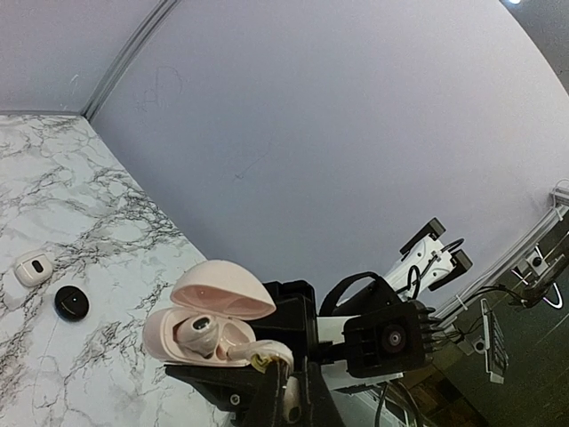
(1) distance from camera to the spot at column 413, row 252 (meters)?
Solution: About 0.382 meters
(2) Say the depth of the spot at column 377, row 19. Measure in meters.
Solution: About 0.535 meters
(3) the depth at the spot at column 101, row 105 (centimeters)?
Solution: About 67.2 centimeters
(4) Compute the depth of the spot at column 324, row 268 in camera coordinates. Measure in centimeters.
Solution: About 68.0 centimeters
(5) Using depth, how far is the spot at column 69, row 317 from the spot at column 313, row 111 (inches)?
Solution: About 22.6 inches
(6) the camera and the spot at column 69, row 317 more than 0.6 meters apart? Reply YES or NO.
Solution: NO
